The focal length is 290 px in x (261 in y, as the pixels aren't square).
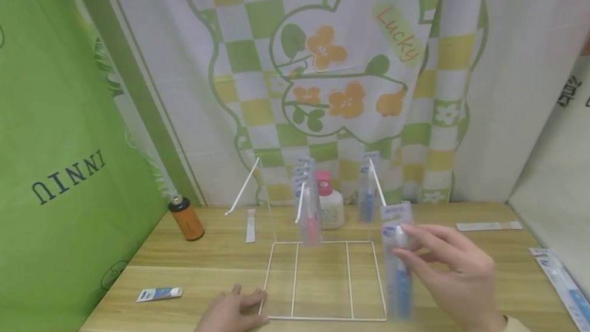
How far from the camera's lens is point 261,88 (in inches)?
25.44

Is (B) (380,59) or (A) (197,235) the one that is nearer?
(B) (380,59)

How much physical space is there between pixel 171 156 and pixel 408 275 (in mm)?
701

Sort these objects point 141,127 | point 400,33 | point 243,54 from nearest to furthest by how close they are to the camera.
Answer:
point 400,33 < point 243,54 < point 141,127

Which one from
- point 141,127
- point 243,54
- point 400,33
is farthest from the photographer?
point 141,127

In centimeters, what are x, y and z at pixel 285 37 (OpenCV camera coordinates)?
(-2.0, -28.6, 56.9)

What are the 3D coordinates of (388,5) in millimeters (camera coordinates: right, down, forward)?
(171, -326, 519)

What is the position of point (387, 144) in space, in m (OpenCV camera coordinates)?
(0.223, -0.057, 0.692)

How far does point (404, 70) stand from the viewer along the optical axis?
0.567m

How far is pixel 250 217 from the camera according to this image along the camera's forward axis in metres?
0.862

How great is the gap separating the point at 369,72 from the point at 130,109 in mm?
616

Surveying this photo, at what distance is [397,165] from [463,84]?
260mm

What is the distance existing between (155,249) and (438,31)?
903 mm

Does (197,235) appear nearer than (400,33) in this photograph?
No

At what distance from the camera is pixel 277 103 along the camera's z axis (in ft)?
2.169

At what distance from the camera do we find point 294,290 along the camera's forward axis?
2.083 feet

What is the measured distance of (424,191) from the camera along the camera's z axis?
2.606ft

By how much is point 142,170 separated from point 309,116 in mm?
541

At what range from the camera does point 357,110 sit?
64.8 centimetres

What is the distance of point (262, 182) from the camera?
812mm

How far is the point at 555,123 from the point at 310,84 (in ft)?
1.894

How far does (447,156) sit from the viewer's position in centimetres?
71.6

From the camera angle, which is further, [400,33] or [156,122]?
[156,122]
